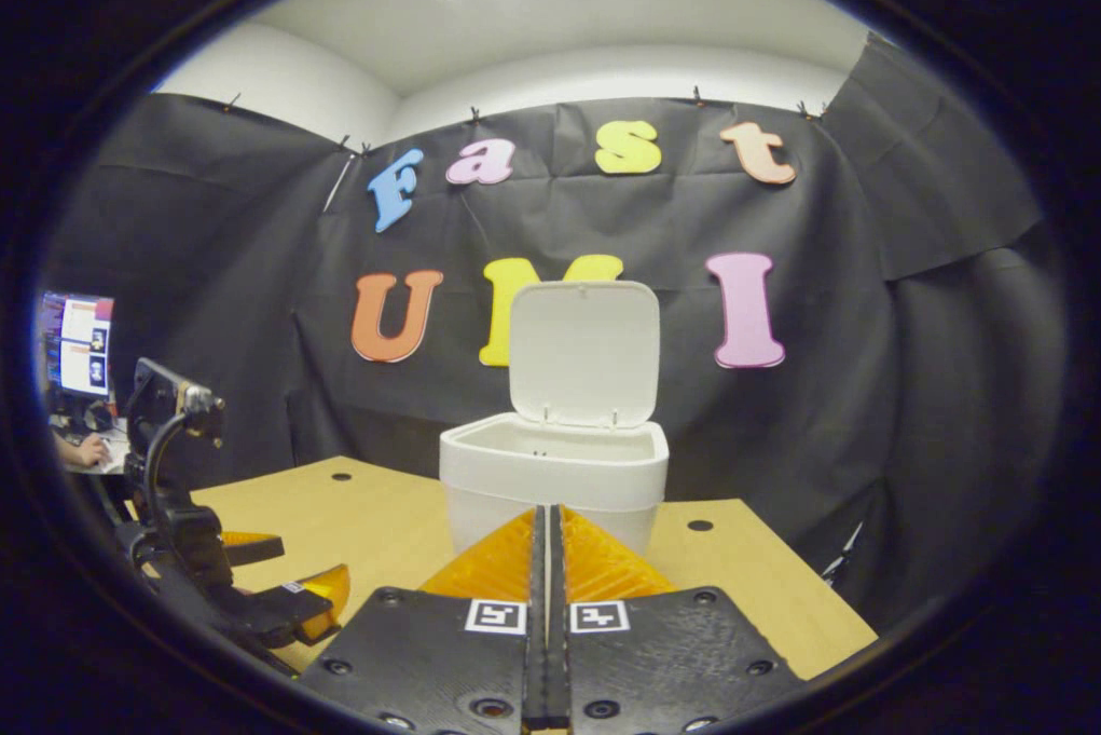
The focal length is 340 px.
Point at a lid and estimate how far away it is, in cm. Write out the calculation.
Pixel: (583, 323)
Endpoints: (509, 354), (659, 354)
Size in pixels = 659 - 509 = 150 px
True size ≈ 19.8 cm
Distance from the camera = focal length × true size / size in pixels = 340 × 19.8 / 150 = 44.9 cm
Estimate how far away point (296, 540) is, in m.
0.396
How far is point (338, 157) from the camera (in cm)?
97.4
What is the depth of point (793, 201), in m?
0.642
